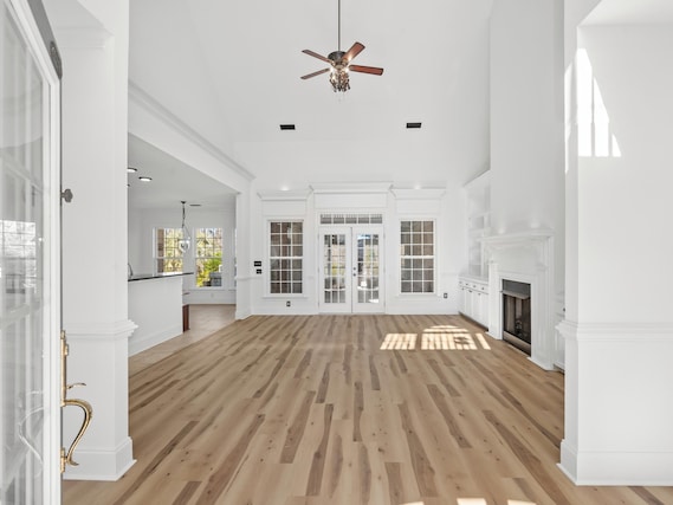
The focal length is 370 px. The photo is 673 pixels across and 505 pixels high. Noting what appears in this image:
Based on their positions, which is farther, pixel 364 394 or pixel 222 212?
pixel 222 212

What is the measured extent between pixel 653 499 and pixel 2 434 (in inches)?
107

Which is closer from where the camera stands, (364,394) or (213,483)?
(213,483)

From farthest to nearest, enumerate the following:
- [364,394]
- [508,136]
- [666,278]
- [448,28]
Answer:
[448,28] → [508,136] → [364,394] → [666,278]

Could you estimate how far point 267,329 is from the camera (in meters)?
6.45

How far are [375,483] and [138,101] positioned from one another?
3.86 meters

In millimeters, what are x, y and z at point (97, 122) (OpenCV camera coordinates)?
(-1354, -739, 2135)

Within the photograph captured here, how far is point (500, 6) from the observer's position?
528cm

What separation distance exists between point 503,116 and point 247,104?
500 centimetres

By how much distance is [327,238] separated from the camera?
8.03 m

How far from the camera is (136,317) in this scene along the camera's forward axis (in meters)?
4.95

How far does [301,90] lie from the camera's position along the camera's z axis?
23.8 feet

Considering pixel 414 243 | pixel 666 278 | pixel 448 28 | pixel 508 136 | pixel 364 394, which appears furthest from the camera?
pixel 414 243

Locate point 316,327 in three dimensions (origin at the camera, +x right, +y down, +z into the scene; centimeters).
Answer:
(-36, 135, 663)

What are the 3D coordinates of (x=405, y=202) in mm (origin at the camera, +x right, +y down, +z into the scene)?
(1503, -1081, 7901)

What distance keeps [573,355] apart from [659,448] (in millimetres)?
662

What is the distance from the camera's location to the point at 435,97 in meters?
7.24

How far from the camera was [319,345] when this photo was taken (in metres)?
5.24

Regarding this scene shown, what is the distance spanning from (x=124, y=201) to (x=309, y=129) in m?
6.23

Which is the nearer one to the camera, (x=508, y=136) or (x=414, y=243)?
(x=508, y=136)

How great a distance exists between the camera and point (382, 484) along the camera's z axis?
1993mm

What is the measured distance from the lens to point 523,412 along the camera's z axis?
288cm

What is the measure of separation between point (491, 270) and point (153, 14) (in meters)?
6.29
